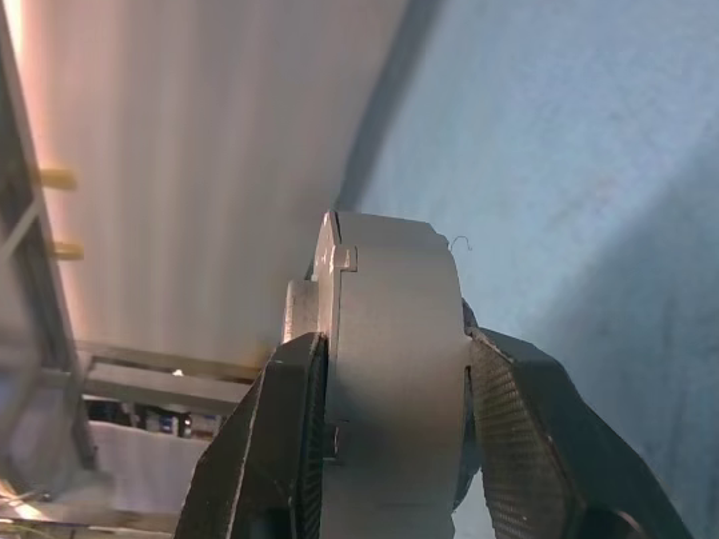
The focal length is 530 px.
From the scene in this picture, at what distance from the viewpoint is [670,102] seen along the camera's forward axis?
0.17 meters

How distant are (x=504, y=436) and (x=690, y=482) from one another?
0.288 ft

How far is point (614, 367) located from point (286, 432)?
0.14m

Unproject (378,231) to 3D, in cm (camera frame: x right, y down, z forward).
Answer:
(0.4, -0.8, 11.8)

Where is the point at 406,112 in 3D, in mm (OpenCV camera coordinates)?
(46, -157, 533)

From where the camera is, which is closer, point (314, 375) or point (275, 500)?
point (275, 500)

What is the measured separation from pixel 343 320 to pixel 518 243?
0.18 metres

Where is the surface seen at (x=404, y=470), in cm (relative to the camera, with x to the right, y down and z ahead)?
(0.8, 3.6, 9.3)

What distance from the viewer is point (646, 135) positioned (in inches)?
7.22

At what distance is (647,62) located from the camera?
0.19m

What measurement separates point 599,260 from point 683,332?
2.01 inches

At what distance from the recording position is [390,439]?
0.299 ft

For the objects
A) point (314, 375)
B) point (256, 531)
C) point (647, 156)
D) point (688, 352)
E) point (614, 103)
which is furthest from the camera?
point (614, 103)

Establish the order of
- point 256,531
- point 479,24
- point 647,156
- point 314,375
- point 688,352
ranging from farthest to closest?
point 479,24 → point 647,156 → point 688,352 → point 314,375 → point 256,531

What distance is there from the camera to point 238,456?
0.07 m

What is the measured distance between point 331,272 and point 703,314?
0.348 ft

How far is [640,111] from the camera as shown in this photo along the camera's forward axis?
0.620 ft

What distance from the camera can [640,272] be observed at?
17.0 centimetres

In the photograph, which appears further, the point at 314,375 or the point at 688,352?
the point at 688,352

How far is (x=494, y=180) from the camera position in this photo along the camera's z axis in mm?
300

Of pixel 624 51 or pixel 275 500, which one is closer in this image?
pixel 275 500

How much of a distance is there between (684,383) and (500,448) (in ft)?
0.30

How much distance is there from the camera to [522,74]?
0.959 feet
